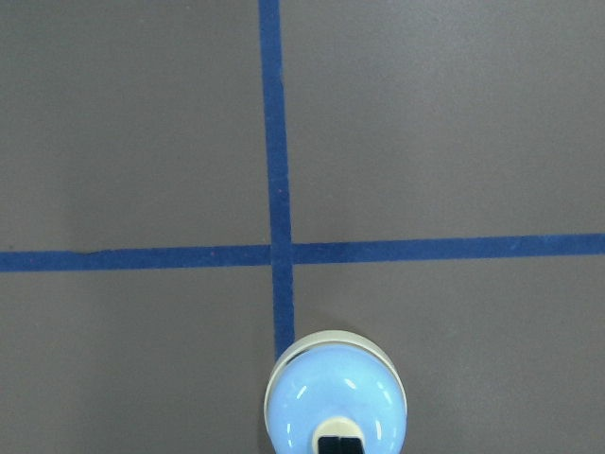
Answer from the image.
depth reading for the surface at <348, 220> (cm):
21
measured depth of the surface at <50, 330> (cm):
21
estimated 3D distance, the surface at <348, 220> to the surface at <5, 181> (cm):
17
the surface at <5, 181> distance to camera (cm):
21
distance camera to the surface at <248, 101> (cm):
21
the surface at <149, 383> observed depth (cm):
21
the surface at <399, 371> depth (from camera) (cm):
21
